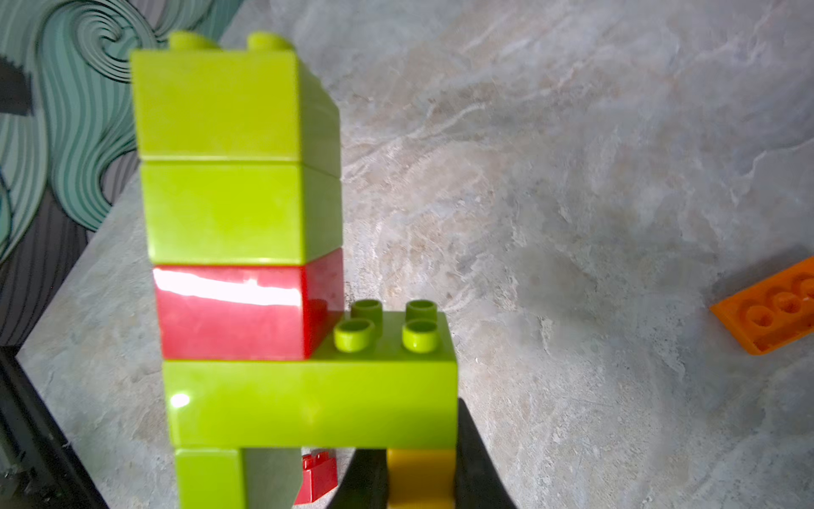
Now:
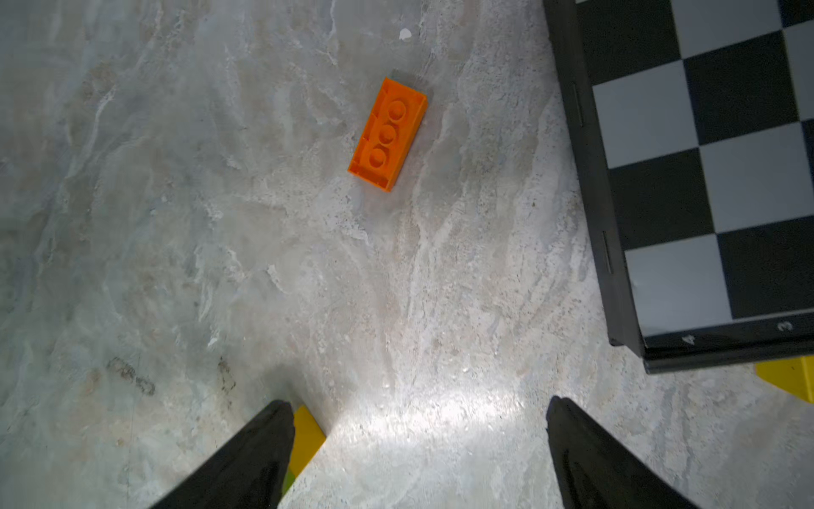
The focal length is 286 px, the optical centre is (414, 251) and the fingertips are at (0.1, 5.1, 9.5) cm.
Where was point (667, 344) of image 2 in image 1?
out of view
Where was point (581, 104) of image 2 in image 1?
out of view
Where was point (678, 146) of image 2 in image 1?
out of view
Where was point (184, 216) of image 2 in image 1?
[487, 223]
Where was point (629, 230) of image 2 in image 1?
out of view
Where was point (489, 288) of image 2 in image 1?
out of view
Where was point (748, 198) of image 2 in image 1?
out of view
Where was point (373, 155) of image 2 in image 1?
[760, 311]
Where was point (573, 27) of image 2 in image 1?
out of view
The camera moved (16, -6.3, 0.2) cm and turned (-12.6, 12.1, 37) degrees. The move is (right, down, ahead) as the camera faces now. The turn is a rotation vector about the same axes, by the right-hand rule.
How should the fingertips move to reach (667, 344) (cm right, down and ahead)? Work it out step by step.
In image 1: out of view, so can't triangulate
Estimated depth ≈ 14.7 cm
Right of the camera ≈ 13.0 cm
Down from the camera ≈ 4.5 cm
Offset = (right, down, depth) - fingertips = (13.0, 4.5, 14.7) - (0.1, 5.1, 9.5) = (12.9, -0.6, 5.2) cm
Would the fingertips close on that exact spot? no
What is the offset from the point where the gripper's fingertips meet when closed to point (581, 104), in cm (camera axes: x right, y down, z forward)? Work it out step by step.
In image 1: out of view, so can't triangulate
Estimated depth ≈ 15.9 cm
Right of the camera ≈ 9.3 cm
Down from the camera ≈ -7.6 cm
Offset = (right, down, depth) - fingertips = (9.3, -7.6, 15.9) - (0.1, 5.1, 9.5) = (9.2, -12.7, 6.4) cm
Would the fingertips close on that exact spot? no
